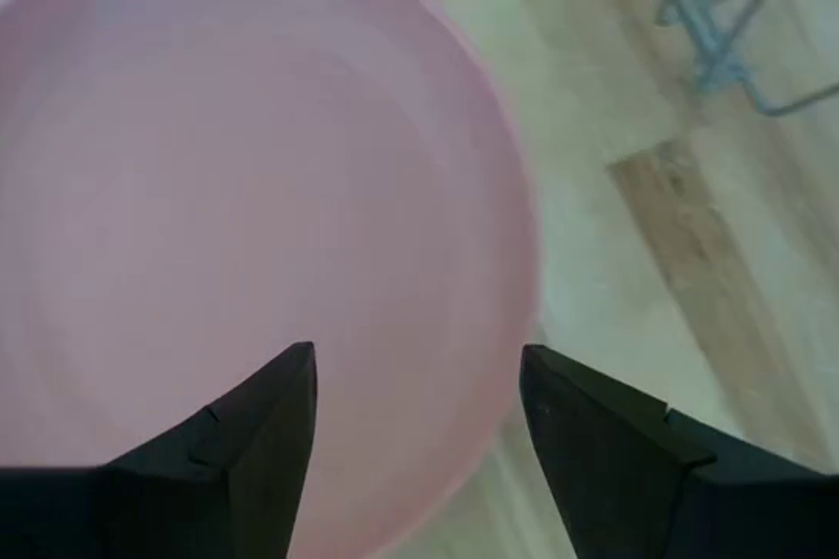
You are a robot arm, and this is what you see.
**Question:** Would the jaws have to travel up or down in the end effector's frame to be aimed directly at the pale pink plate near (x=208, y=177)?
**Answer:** up

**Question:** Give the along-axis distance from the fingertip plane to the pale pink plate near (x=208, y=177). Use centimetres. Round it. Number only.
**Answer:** 8

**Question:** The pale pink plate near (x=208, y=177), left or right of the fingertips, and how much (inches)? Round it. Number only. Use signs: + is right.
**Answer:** -3

